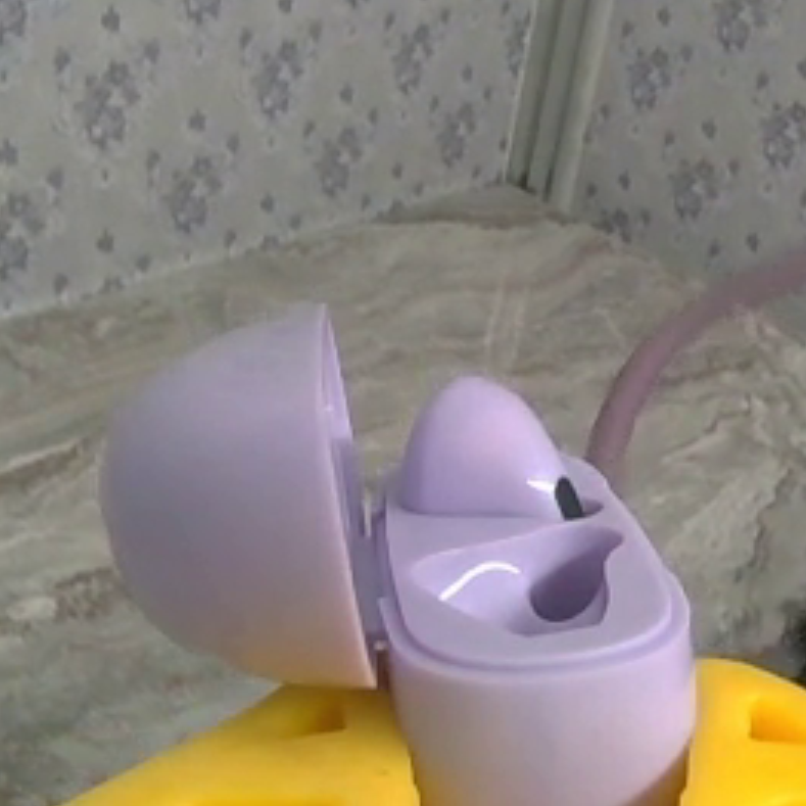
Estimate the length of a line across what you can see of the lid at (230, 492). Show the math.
Real span ≈ 2.2 cm
Endpoints: (219, 338), (244, 668)
Span in the image = √((244 − 219)² + (668 − 338)²) = 331 px
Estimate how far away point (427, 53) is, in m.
0.82
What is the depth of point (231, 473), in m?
0.07
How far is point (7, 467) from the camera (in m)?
0.52
